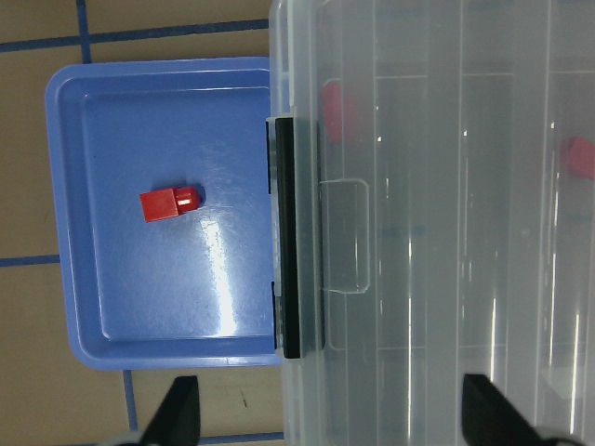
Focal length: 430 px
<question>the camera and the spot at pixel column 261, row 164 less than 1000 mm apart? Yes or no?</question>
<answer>Yes.</answer>
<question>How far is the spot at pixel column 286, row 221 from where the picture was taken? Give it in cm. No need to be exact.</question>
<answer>Its depth is about 31 cm.</answer>
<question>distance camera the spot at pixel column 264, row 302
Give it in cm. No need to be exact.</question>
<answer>I'd estimate 49 cm.</answer>
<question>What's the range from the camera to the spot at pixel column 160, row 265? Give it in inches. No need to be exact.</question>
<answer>19 in or so.</answer>
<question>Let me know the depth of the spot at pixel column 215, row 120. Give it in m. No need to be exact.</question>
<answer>It's 0.47 m away.</answer>
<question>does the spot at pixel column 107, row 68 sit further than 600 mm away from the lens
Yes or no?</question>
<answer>No.</answer>
